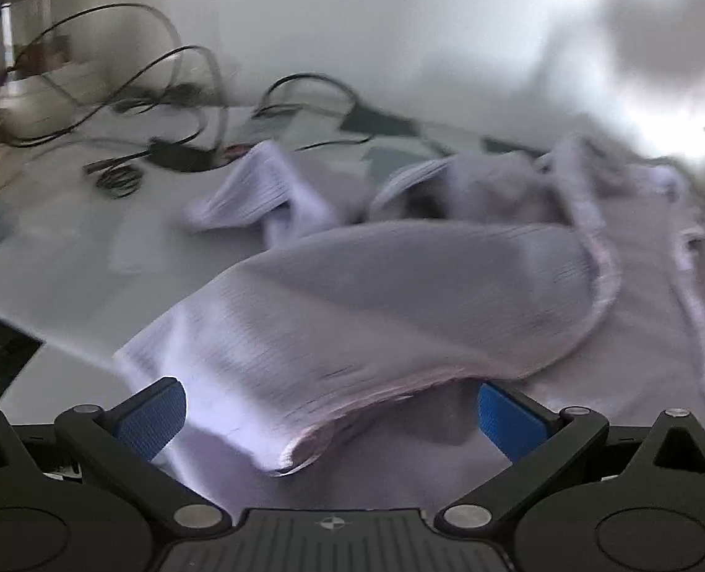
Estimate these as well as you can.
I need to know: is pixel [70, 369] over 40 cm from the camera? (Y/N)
N
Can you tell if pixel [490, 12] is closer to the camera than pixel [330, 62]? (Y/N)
Y
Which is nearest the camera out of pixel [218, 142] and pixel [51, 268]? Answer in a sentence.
Between pixel [218, 142] and pixel [51, 268], the one more in the foreground is pixel [51, 268].
